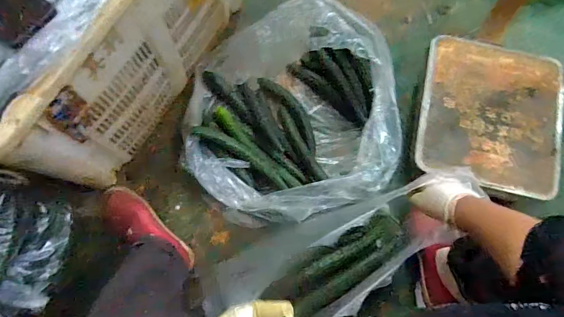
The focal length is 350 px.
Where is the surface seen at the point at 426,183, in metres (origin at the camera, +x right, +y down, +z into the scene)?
(0.228, 0.039, 0.540)

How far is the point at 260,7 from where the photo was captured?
92.3cm

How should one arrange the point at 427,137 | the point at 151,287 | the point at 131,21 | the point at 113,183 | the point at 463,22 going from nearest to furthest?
the point at 131,21 → the point at 151,287 → the point at 427,137 → the point at 113,183 → the point at 463,22

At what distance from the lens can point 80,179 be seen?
27.46 inches

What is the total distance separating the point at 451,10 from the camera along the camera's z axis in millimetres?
950

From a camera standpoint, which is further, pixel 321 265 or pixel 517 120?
pixel 517 120

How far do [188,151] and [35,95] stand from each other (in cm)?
30.8

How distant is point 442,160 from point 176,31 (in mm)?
585

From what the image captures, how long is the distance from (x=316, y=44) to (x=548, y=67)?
519 mm

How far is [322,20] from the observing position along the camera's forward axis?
0.718m

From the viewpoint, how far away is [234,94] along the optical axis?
83.9 centimetres

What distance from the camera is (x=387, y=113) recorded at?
27.33 inches

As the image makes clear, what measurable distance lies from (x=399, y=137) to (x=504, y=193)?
0.815ft

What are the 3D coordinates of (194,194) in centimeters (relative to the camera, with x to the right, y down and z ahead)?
(-19.5, 8.3, 78.4)

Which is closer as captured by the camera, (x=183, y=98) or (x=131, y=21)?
(x=131, y=21)

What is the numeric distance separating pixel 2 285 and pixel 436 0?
1153 millimetres

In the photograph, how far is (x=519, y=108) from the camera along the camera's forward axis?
29.23 inches

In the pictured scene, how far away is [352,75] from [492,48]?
0.319 metres

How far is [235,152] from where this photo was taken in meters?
0.755

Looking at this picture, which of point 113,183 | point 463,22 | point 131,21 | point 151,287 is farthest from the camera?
point 463,22

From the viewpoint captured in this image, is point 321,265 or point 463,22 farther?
point 463,22

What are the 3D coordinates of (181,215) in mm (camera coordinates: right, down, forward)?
(-225, 130, 784)

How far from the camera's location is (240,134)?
2.579 feet
